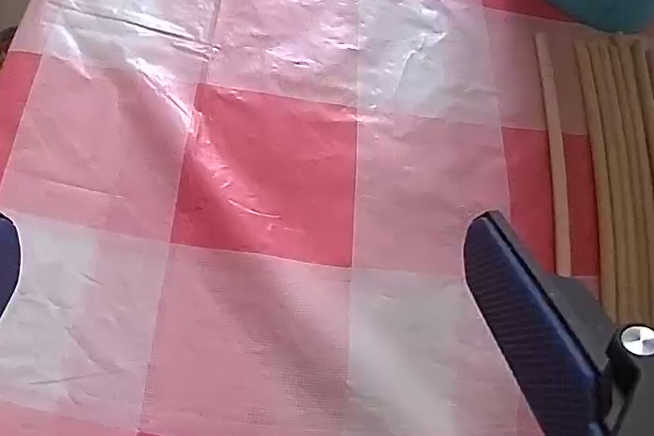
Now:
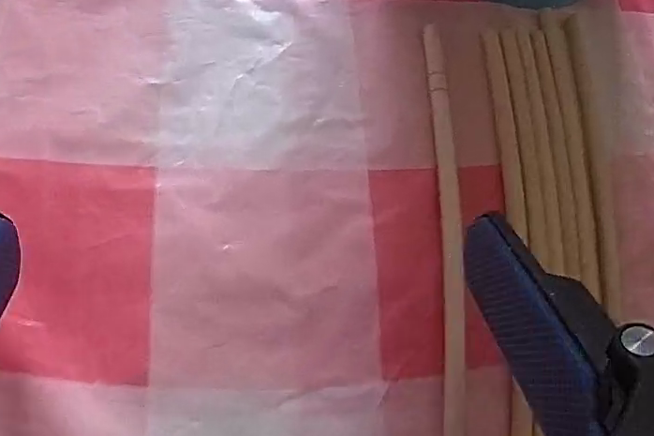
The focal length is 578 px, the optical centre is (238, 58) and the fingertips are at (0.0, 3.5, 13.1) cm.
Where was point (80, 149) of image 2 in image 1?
[299, 89]
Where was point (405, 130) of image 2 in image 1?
[525, 103]
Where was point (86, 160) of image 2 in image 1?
[304, 97]
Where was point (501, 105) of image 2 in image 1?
[590, 96]
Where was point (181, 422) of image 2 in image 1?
[376, 296]
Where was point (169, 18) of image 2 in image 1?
[358, 4]
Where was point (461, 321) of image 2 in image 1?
[567, 239]
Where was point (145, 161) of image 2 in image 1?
[348, 103]
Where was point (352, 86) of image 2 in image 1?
[489, 68]
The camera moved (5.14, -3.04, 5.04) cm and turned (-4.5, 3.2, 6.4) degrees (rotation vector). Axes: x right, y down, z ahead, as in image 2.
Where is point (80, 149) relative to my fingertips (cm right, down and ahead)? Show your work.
Same point in image 1: (299, 89)
Lens distortion: small
With the camera's turn undone = (299, 89) rotated by (4.5, -3.2, -6.4) degrees = (267, 38)
Shift in x = 267 − 80 = 187 px
Pixels from centre = 267 − 238 = 29 px
Depth = (focal length × move right − pixels from centre × move ahead) ÷ shift = (578 × 5.14 − 29 × 5.04) ÷ 187 = (2970.92 − 146.16) ÷ 187 = 2824.76 ÷ 187 = 15.1 cm
Right of the camera ≈ -4.3 cm
Down from the camera ≈ 2.5 cm
Offset = (right, down, depth) − fingertips = (-4.3, 2.5, 15.1) − (0.0, 3.5, 13.1) = (-4.3, -1.0, 2.0) cm
If I closed now, would that point be between the fingertips? no
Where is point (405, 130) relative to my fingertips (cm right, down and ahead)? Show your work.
Same point in image 1: (525, 103)
Lens distortion: large, but it has little effect on this depth
With the camera's turn undone = (525, 103) rotated by (4.5, -3.2, -6.4) degrees = (486, 27)
Shift in y = 27 − 130 = -103 px
Pixels from centre = 27 − 58 = -31 px
Depth = (focal length × move down − pixels from centre × move ahead) ÷ shift = (578 × (-3.04) − (-31) × 5.04) ÷ (-103) = (-1757.12 − (-156.24)) ÷ (-103) = -1600.88 ÷ (-103) = 15.5 cm
Right of the camera = (x − centre x) × depth ÷ focal length = (405 − 238) × 15.5 ÷ 578 = 4.5 cm
Down from the camera = (y − centre y) × depth ÷ focal length = (130 − 58) × 15.5 ÷ 578 = 1.9 cm
Offset = (right, down, depth) − fingertips = (4.5, 1.9, 15.5) − (0.0, 3.5, 13.1) = (4.5, -1.6, 2.4) cm
If I closed now, would that point be between the fingertips? no
